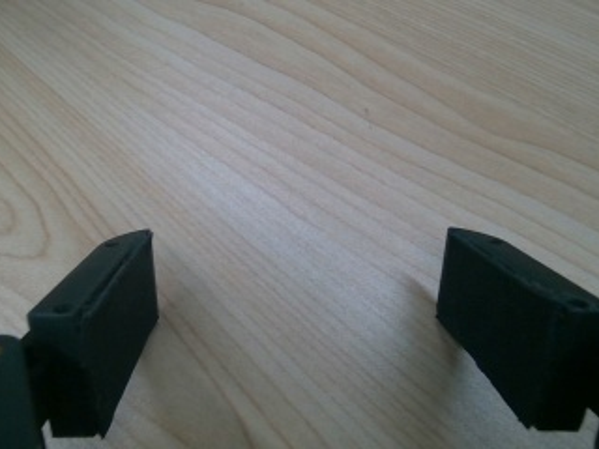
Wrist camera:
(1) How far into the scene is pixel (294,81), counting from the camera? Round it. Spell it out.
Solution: fifteen centimetres
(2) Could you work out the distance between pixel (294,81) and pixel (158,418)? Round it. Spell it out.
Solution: twelve centimetres
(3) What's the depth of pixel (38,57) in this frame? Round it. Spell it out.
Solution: fourteen centimetres
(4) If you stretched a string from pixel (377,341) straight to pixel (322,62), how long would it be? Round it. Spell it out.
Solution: ten centimetres
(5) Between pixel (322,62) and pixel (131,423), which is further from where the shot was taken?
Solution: pixel (322,62)
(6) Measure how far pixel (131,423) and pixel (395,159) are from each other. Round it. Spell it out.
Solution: ten centimetres
